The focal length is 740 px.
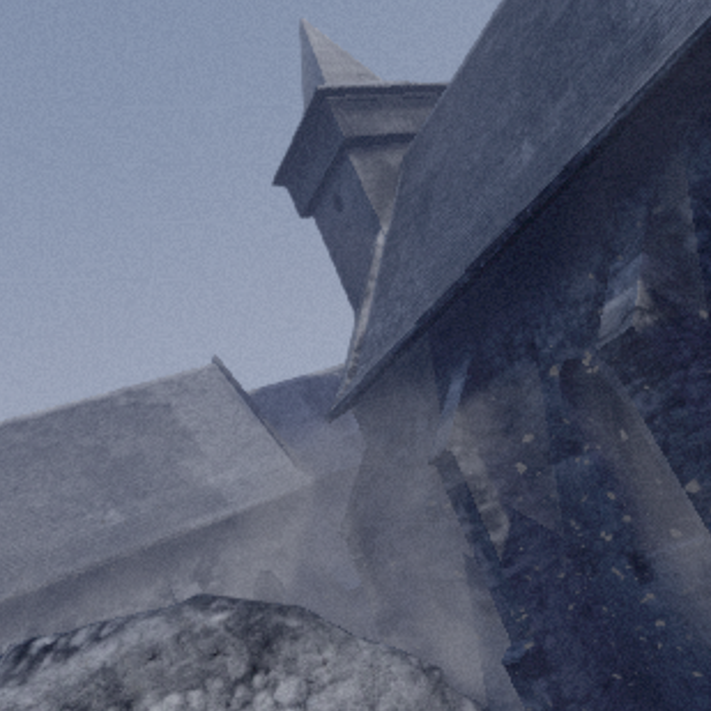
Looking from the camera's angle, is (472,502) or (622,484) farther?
(472,502)

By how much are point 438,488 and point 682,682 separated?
520 centimetres

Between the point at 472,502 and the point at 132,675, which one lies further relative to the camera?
the point at 472,502

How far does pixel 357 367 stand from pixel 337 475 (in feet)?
30.5

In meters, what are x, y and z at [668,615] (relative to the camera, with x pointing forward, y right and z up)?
(10.55, 4.08, -3.25)

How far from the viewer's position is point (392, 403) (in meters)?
15.4

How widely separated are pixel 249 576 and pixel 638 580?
14227 millimetres

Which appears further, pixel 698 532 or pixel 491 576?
pixel 491 576

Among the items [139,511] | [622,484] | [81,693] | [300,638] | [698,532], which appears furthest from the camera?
[139,511]

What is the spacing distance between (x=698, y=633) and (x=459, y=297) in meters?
5.59

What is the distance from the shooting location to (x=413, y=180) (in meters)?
17.9

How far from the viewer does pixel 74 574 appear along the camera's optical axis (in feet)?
67.9

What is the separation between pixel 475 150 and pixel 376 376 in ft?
15.6

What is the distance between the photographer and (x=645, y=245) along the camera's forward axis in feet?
29.2

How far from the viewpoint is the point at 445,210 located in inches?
565

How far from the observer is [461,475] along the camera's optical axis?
38.6 feet

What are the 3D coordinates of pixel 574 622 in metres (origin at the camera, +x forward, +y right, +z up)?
(11.41, 3.08, -3.62)

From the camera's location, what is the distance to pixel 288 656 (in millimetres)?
4142

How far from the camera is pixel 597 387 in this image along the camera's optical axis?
10995mm

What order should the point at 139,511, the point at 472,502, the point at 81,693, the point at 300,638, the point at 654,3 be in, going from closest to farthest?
the point at 81,693 < the point at 300,638 < the point at 654,3 < the point at 472,502 < the point at 139,511

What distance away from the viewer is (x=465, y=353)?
506 inches

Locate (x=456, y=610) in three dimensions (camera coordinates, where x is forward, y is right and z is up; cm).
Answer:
(1519, 190, -463)

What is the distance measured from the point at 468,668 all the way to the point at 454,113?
37.0 ft
